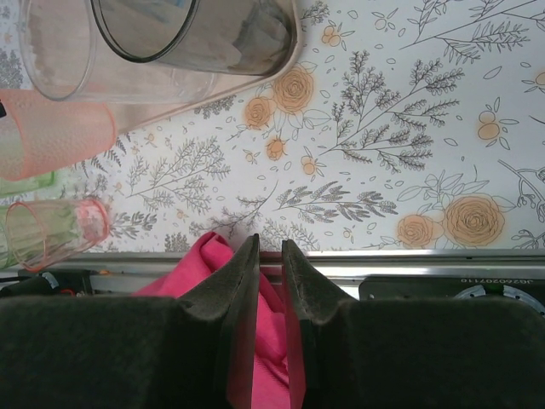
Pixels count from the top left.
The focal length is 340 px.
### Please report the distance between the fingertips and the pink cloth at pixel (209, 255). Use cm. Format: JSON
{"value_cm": 18.6}

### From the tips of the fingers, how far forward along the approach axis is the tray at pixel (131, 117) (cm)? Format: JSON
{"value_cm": 24.9}

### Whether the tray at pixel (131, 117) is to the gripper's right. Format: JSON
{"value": false}

